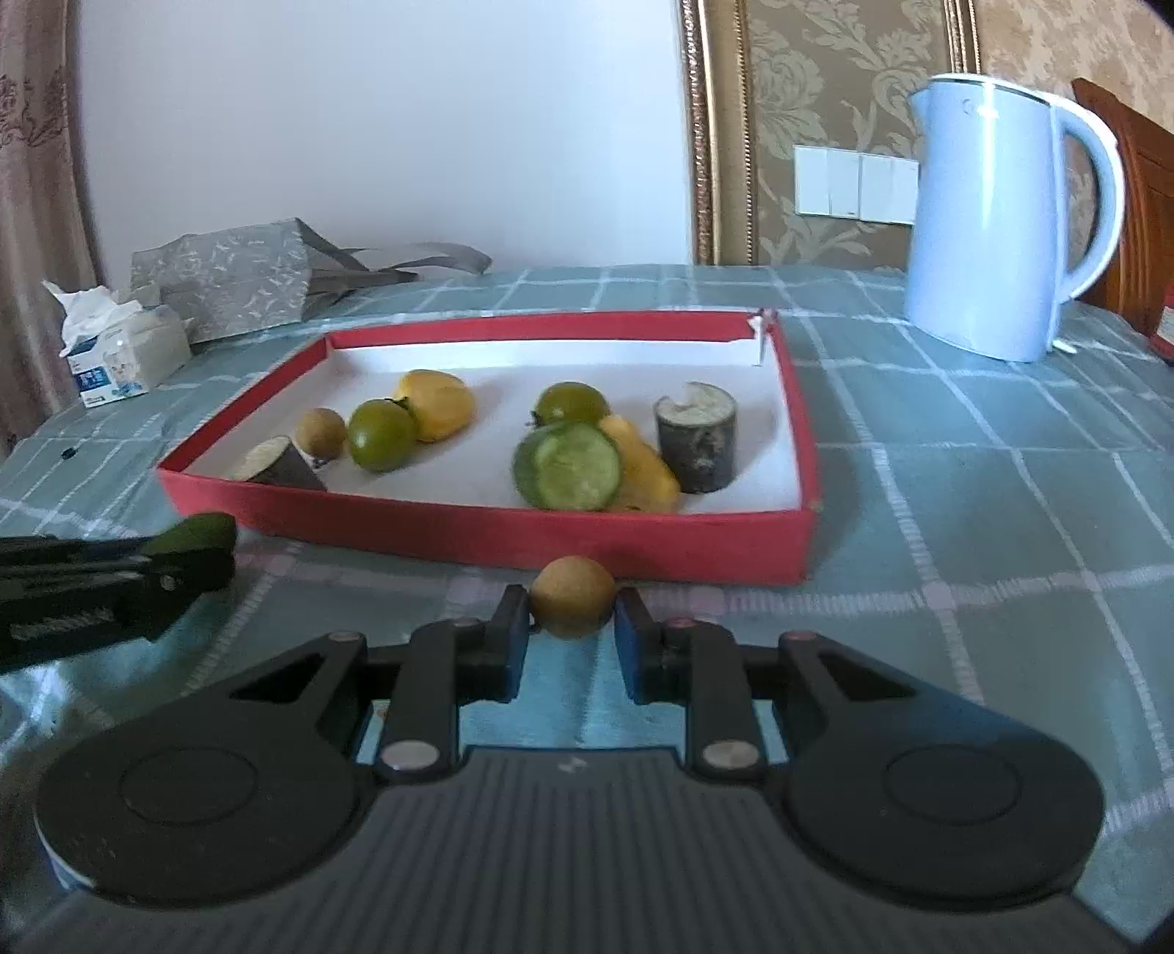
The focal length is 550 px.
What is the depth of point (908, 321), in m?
0.410
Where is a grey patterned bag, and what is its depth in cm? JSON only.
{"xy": [242, 279], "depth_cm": 51.6}
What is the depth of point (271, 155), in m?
0.714
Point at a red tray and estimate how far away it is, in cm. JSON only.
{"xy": [756, 544], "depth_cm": 17.0}
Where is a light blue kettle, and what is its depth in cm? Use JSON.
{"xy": [992, 279], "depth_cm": 32.2}
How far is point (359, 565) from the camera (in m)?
0.215
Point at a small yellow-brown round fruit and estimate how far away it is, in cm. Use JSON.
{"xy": [572, 594], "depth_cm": 13.7}
